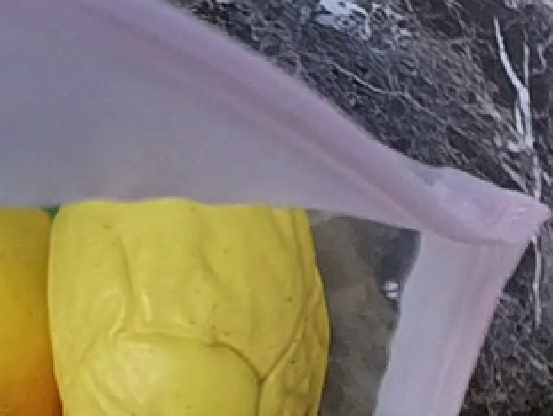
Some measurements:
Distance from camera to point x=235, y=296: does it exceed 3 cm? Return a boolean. True
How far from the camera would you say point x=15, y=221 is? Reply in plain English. 11.1 cm, roughly.
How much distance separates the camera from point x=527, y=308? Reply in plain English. 28.2 cm from the camera.
